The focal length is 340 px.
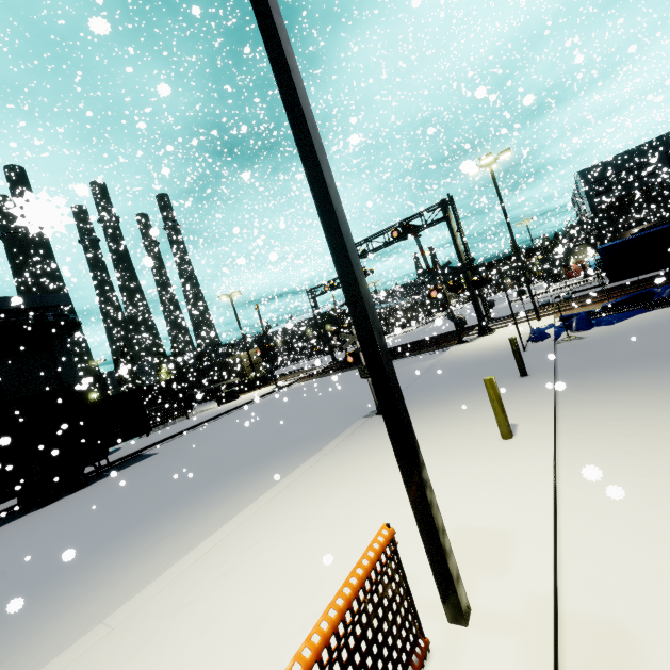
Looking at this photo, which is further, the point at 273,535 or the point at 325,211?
the point at 273,535

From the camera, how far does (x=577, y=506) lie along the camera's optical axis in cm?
420

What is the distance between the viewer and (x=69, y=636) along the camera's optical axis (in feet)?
16.5

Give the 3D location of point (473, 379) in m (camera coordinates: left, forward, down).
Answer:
(-4.60, 11.33, 1.51)

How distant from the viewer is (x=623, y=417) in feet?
19.8

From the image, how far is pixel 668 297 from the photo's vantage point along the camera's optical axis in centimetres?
1425

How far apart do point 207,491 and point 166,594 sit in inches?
192

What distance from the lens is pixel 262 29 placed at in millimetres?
3056

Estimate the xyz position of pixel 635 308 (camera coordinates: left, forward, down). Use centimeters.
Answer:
(-1288, 1464, -112)

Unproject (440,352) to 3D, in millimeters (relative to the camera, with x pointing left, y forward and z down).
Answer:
(-6822, 22071, 1139)

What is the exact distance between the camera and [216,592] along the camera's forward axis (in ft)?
14.8

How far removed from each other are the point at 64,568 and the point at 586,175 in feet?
217

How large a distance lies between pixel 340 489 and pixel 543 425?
399 cm

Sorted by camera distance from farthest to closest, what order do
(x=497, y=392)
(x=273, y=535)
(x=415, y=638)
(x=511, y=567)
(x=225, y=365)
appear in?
(x=225, y=365) > (x=497, y=392) > (x=273, y=535) > (x=511, y=567) > (x=415, y=638)

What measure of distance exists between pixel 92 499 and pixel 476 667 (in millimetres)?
14769

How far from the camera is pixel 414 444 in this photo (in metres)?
3.04

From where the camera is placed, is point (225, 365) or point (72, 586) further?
point (225, 365)

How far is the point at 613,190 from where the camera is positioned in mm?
48478

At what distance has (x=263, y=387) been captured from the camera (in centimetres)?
3463

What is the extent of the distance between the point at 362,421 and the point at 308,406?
7.65 m

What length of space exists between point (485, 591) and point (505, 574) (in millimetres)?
291

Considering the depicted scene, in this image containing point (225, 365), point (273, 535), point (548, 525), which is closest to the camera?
point (548, 525)

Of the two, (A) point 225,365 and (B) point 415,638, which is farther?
(A) point 225,365
